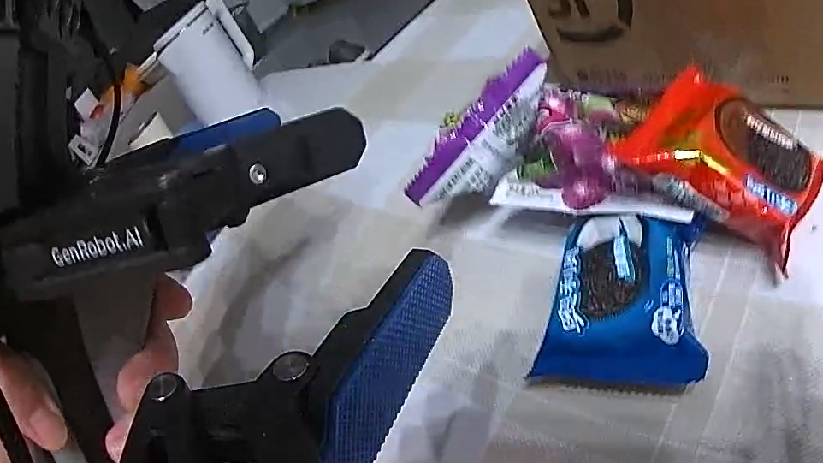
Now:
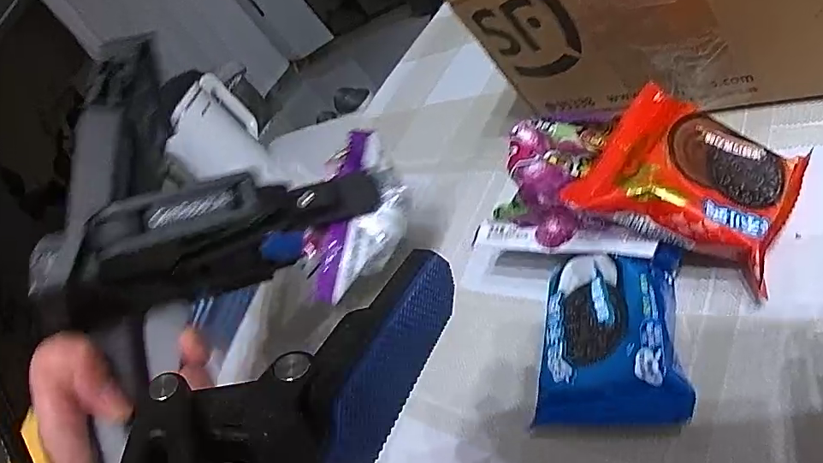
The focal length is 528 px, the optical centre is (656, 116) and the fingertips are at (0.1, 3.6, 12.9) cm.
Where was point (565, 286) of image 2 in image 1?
[585, 241]
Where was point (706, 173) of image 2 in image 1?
[746, 151]
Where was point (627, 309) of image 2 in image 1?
[649, 268]
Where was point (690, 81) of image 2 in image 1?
[729, 72]
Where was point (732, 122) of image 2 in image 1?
[767, 113]
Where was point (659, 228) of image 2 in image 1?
[696, 195]
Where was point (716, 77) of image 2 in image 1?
[754, 73]
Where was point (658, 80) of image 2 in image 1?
[699, 65]
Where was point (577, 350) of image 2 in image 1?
[591, 303]
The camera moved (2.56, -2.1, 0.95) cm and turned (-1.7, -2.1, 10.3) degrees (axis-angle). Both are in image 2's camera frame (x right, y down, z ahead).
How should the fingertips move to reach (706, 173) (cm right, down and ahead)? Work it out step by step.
In image 1: (746, 151)
Lens distortion: small
Without the rotation = (746, 151) rotated by (1.7, 2.1, -10.3) degrees = (769, 117)
Disparity in x = 769 - 706 = 63 px
Pixels from centre = 769 - 656 = 113 px
Depth = (focal length * move right - pixels from centre * move ahead) / disparity = (528 * 2.56 - 113 * 0.95) / 63 = (1351.68 - 107.35) / 63 = 1244.33 / 63 = 19.8 cm
Right of the camera = (x - centre x) * depth / focal length = (706 - 656) * 19.8 / 528 = 1.9 cm
Down from the camera = (y - centre y) * depth / focal length = (173 - 116) * 19.8 / 528 = 2.1 cm
From the fingertips = (right, down, depth) - fingertips = (1.9, 2.1, 19.8) - (0.1, 3.6, 12.9) = (1.8, -1.5, 6.9) cm
Would the fingertips close on that exact spot? no
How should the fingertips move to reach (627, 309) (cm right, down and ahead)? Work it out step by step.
In image 1: (649, 268)
Lens distortion: small
Without the rotation = (649, 268) rotated by (1.7, 2.1, -10.3) degrees = (694, 248)
Disparity in x = 694 - 627 = 67 px
Pixels from centre = 694 - 656 = 38 px
Depth = (focal length * move right - pixels from centre * move ahead) / disparity = (528 * 2.56 - 38 * 0.95) / 67 = (1351.68 - 36.1) / 67 = 1315.58 / 67 = 19.6 cm
Right of the camera ~ -1.1 cm
Down from the camera ~ 7.5 cm
From the fingertips = (right, down, depth) - fingertips = (-1.1, 7.5, 19.6) - (0.1, 3.6, 12.9) = (-1.2, 3.9, 6.7) cm
Would the fingertips close on that exact spot? no
